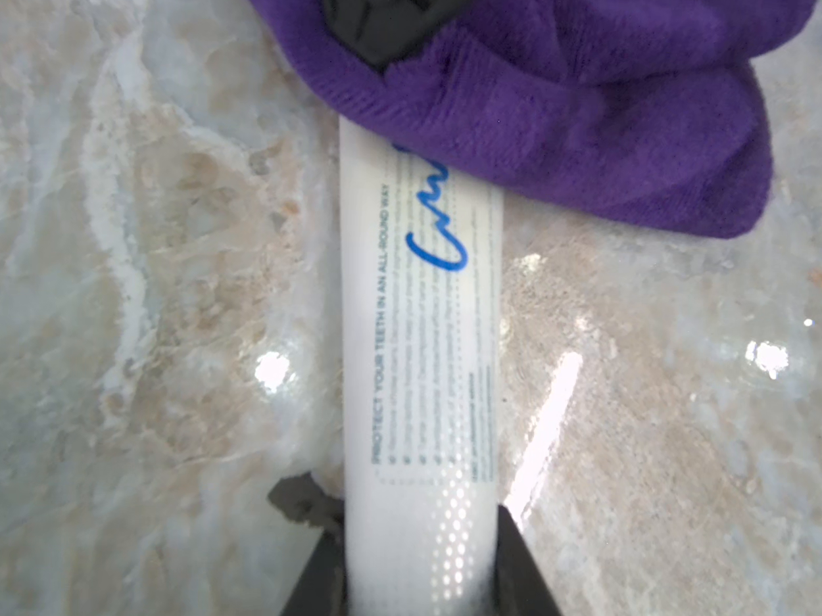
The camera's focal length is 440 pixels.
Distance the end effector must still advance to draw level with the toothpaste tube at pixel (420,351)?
Approximately 10 mm.
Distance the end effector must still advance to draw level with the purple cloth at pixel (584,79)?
Approximately 51 mm.
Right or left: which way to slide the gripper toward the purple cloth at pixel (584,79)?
Easy: right.
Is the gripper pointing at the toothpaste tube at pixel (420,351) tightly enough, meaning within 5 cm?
yes
